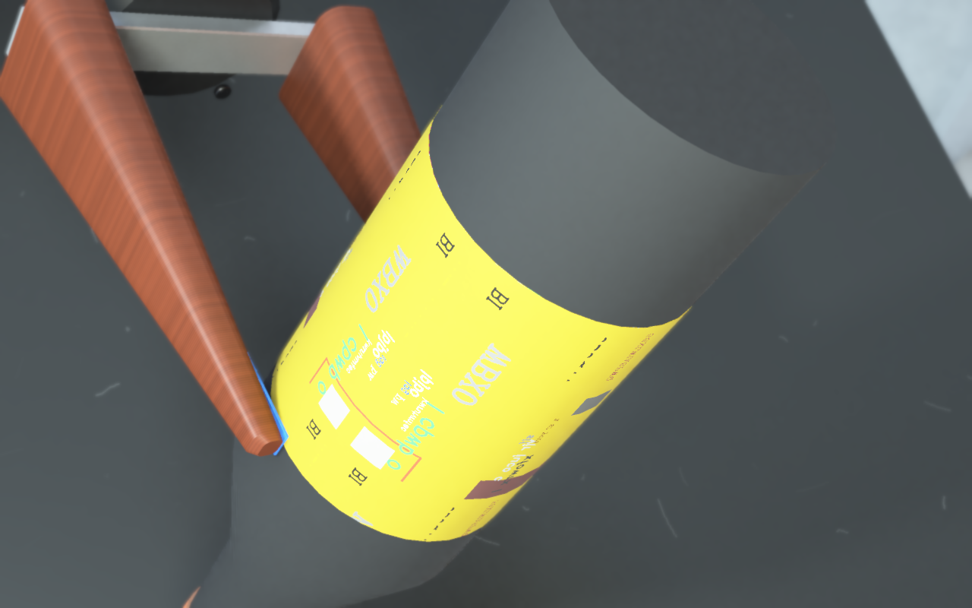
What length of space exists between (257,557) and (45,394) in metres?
0.171

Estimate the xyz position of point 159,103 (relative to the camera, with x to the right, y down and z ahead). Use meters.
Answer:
(-0.122, -0.075, 0.489)

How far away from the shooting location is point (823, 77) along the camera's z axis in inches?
19.61

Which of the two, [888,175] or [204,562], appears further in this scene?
[888,175]

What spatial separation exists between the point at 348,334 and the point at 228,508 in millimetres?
188

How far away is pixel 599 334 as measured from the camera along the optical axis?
0.230 metres

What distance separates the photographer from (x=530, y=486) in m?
0.427

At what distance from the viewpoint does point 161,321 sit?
0.937 feet

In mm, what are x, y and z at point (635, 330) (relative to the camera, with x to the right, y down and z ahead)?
(27, 5, 233)

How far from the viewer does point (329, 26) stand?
0.353 metres

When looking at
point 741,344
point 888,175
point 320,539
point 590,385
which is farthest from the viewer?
point 888,175

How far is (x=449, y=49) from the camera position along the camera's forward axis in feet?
1.644

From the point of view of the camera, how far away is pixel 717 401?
0.440m

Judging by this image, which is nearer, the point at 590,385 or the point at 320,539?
the point at 590,385

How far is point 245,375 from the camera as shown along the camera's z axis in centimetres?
27.4

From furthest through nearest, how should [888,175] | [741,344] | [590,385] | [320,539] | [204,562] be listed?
[888,175] → [741,344] → [204,562] → [320,539] → [590,385]

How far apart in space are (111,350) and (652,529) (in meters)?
0.191

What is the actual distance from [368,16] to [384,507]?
5.98 inches

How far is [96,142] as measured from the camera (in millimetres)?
291

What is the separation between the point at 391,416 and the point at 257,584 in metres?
0.083

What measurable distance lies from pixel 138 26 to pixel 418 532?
5.78 inches

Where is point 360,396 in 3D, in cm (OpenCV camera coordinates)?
(-2.4, 1.8, 25.4)

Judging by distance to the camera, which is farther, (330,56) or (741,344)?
(741,344)
